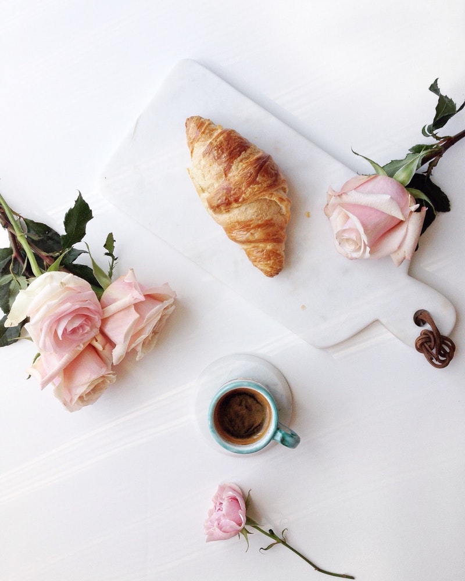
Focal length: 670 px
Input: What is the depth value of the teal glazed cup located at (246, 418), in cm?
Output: Looks like 57.0 cm.
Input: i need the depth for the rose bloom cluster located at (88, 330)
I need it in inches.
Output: It's 21.1 in away.
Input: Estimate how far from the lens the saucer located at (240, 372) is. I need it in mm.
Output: The depth is 586 mm.
